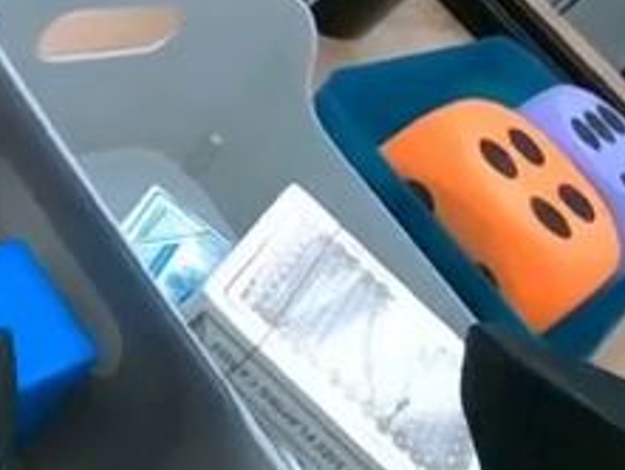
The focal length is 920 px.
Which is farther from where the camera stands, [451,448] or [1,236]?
[451,448]

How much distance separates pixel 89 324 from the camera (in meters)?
0.196

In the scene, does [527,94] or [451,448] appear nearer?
[451,448]

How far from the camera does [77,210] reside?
0.192 metres

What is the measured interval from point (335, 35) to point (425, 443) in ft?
0.977

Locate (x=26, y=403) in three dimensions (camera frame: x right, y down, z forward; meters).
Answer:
(-0.056, 0.033, 0.176)

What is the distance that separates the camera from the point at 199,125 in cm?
33.1

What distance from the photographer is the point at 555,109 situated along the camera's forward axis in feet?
1.281

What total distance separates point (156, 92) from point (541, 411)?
9.34 inches

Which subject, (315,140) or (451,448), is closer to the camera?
(451,448)

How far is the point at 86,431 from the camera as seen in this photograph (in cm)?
20.7

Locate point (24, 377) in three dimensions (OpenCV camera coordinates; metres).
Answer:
(-0.056, 0.028, 0.172)

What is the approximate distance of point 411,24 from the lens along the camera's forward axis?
582mm

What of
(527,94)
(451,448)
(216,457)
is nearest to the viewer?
(216,457)

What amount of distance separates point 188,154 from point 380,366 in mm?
123

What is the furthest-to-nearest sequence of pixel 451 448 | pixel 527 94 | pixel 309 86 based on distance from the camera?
pixel 527 94
pixel 309 86
pixel 451 448

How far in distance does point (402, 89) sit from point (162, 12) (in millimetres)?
100

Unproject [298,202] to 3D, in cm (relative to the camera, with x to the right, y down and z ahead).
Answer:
(-0.5, -1.0, 27.5)

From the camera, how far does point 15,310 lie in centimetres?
17.9

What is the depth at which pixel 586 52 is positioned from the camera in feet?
2.470

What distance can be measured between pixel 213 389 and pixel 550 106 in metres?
0.248

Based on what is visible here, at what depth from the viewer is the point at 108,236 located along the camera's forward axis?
189 millimetres

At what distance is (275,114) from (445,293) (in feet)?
0.273
